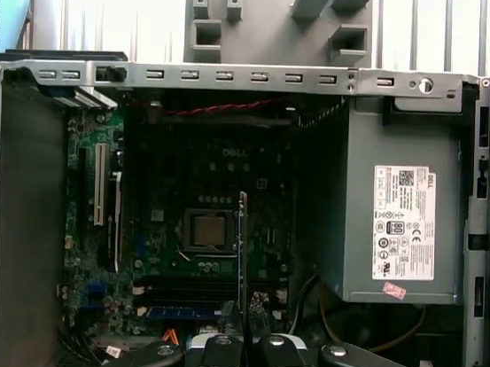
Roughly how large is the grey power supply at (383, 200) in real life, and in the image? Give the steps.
Actual size ≈ 12.0 cm
Edges: (380, 302), (386, 125)
Apparent size = √((386 − 380)² + (302 − 125)²) = 177 px
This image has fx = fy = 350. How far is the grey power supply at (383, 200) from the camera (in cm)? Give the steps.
Depth = focal length × actual size ÷ apparent size = 350 × 12.0 ÷ 177 = 23.7 cm
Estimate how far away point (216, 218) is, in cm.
37.4
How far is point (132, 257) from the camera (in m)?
0.378
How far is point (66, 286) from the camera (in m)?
0.369
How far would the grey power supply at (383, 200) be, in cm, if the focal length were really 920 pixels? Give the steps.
Depth = focal length × actual size ÷ apparent size = 920 × 12.0 ÷ 177 = 62.4 cm
